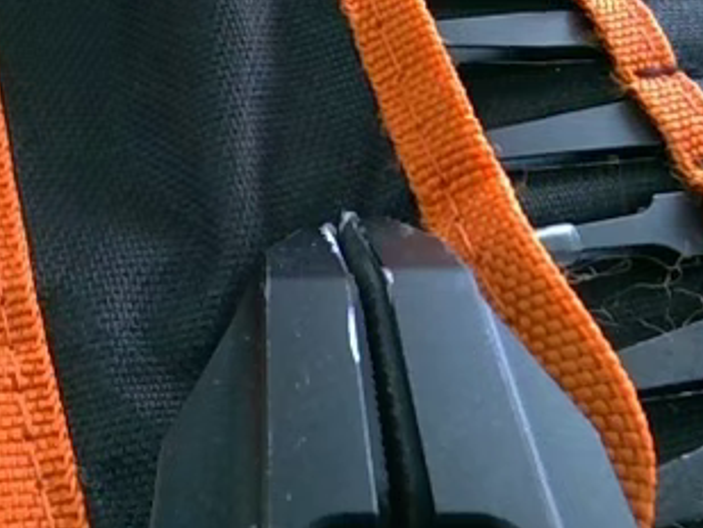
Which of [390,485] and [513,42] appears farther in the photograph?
[513,42]

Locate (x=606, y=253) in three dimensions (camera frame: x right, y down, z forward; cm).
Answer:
(3.0, -0.1, 11.1)

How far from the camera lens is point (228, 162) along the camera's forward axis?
100mm

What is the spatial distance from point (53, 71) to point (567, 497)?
78 mm

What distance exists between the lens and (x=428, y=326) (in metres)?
0.072

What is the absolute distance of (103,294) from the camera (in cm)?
9.3

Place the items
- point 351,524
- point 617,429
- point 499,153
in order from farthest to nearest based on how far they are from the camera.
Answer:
point 499,153, point 617,429, point 351,524

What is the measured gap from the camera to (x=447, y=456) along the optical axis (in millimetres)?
63

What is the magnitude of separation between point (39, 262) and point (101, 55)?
29mm

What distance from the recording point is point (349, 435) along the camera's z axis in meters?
0.064

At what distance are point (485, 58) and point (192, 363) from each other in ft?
0.196

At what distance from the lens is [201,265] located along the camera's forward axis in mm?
96

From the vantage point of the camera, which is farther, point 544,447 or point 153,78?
point 153,78

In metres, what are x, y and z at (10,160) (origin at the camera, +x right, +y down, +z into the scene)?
(-0.039, -0.012, 0.100)

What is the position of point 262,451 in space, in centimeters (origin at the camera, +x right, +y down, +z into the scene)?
(-0.6, 1.3, 6.3)

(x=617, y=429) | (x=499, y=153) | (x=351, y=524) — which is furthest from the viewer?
(x=499, y=153)

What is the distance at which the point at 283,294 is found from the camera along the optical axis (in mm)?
80

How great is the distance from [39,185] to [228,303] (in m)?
0.026

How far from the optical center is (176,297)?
9.5 centimetres

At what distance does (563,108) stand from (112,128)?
0.059m

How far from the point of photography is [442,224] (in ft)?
0.339

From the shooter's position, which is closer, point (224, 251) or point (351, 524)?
point (351, 524)

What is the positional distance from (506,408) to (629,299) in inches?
1.86
